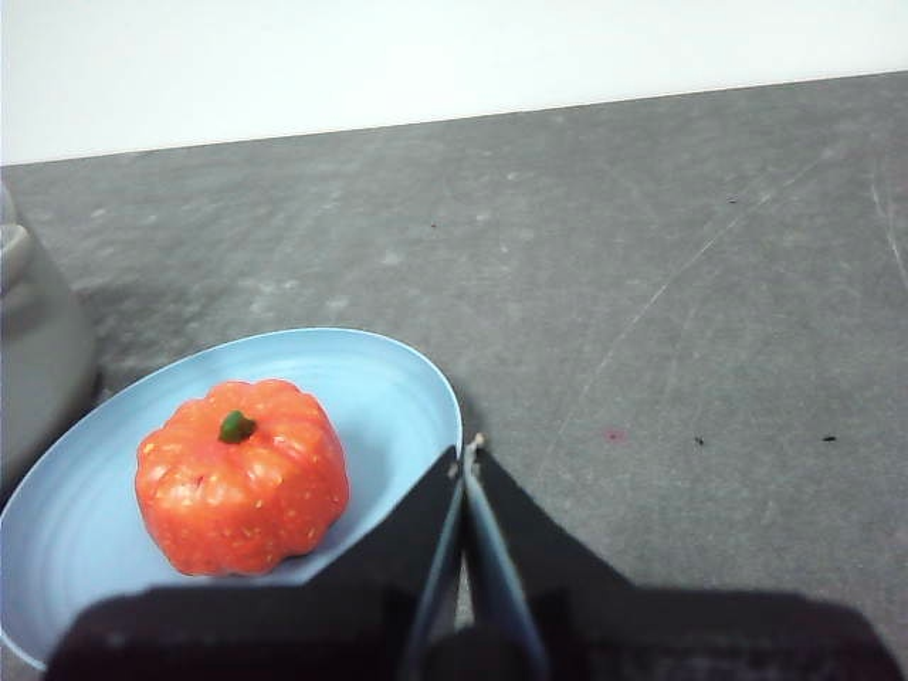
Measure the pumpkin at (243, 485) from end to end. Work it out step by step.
True size ≈ 7.4 cm
Opposite edges: (200, 398), (280, 559)
Size in pixels = √((280 - 200)² + (559 - 398)²) = 180 px
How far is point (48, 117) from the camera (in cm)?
82.5
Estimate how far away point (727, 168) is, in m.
0.517
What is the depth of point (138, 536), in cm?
28.5
